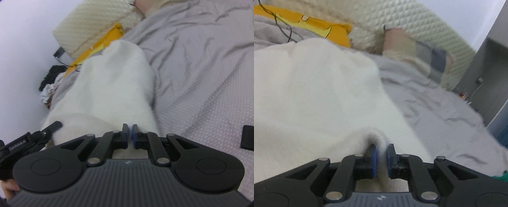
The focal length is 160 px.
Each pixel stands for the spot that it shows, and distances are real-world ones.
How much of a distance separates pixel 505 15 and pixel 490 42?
1.255 feet

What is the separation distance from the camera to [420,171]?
0.079 metres

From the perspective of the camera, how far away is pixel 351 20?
931 mm

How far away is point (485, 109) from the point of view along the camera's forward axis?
1569mm

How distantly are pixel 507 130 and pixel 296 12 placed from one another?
264.5 cm

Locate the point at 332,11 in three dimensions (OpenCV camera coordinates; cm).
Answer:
(-29.8, -56.9, 85.5)

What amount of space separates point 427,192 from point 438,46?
133.5 centimetres

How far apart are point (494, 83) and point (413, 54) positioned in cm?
117.4

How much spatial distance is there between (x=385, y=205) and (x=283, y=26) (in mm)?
665

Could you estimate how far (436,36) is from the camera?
1.159 meters

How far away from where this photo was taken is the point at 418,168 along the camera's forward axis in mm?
83

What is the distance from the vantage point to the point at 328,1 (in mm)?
810

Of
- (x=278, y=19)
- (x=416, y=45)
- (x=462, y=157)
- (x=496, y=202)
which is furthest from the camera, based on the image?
(x=416, y=45)

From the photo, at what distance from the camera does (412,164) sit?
0.090m

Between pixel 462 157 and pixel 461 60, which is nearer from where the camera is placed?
pixel 462 157

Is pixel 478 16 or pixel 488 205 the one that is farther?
pixel 478 16

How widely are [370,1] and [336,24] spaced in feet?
0.934

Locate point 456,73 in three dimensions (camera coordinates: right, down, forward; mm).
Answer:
(733, -297, 1437)

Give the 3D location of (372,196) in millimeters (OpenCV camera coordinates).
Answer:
(-4, 38, 59)

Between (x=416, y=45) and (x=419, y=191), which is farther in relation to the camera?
(x=416, y=45)

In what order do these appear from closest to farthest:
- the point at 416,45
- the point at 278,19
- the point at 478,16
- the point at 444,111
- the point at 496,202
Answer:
the point at 496,202, the point at 278,19, the point at 444,111, the point at 416,45, the point at 478,16

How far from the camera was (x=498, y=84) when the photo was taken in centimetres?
145.6

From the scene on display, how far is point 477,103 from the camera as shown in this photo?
165.7 cm
